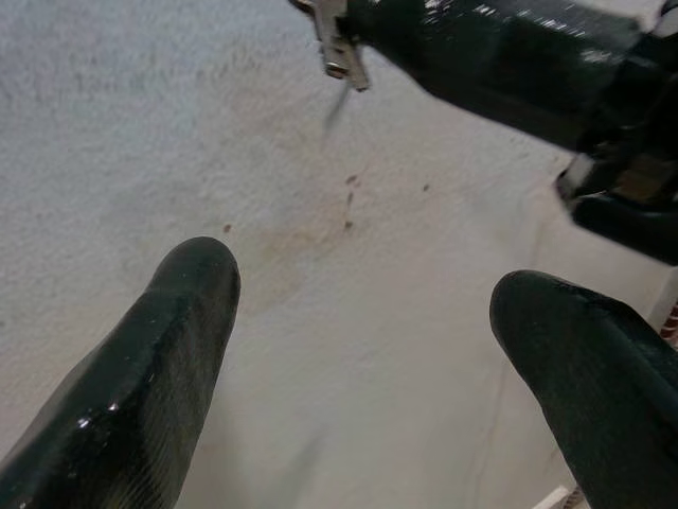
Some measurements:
The surface at column 27, row 217 is how far from the camera? In centimeters, please.

15.6 centimetres

Are the camera and the surface at column 72, row 213 separated by more than 9 centimetres?

Yes

Hey, which is nearer the camera, the surface at column 584, row 326 or the surface at column 282, row 203?

The surface at column 584, row 326

Determine whether the surface at column 594, row 374 or the surface at column 291, row 59 is closer to the camera.

The surface at column 594, row 374

Estimate the distance between the camera and the surface at column 545, row 95. In centimeters, please.

9.5 centimetres

what is distance between the surface at column 72, row 213 and the surface at column 545, row 95
In centimeters, please.

16.3 centimetres

